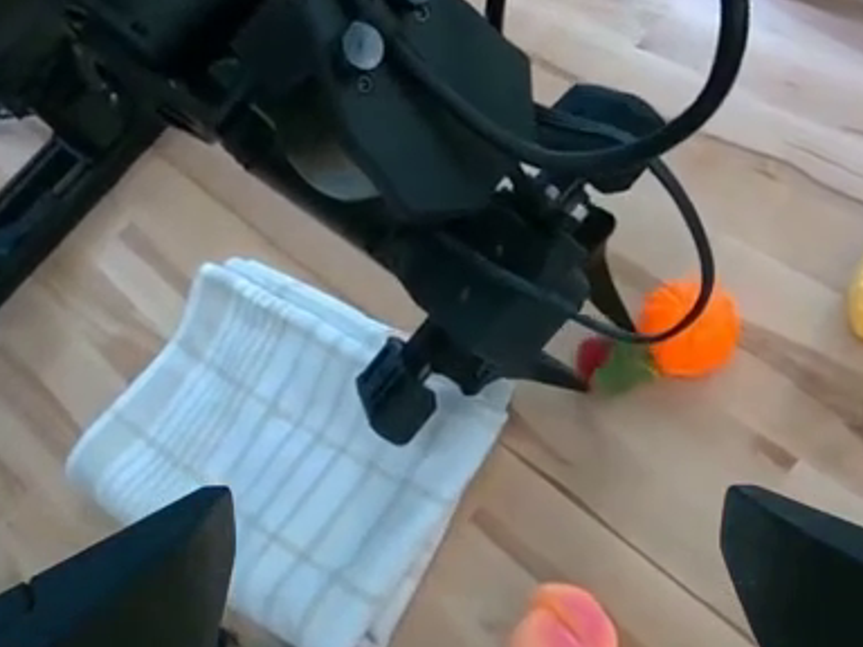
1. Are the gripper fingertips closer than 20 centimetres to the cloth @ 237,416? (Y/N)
N
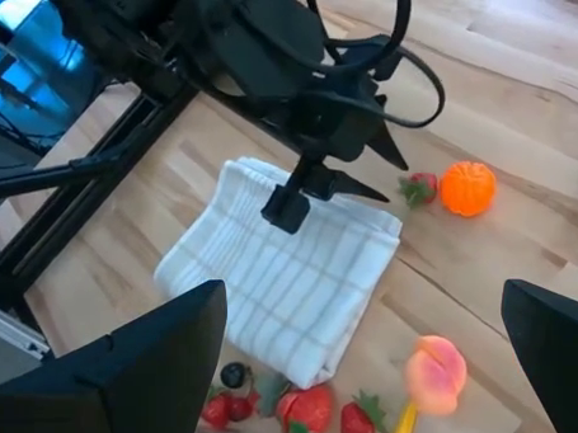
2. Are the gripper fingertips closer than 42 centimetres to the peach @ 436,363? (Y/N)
Y
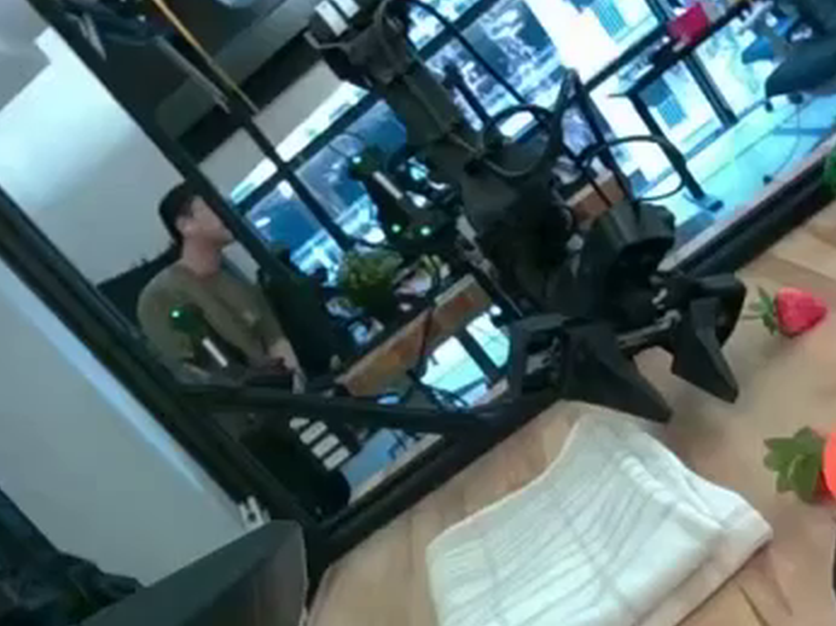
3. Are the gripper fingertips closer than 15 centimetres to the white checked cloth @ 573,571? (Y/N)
N
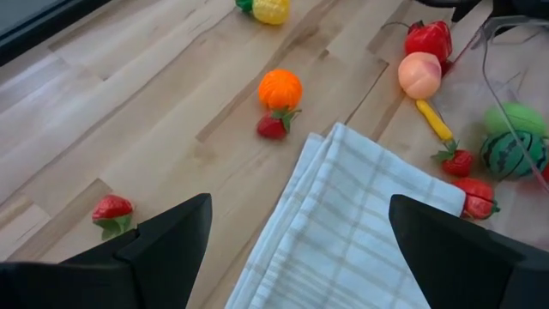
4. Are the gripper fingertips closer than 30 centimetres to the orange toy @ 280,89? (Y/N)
Y
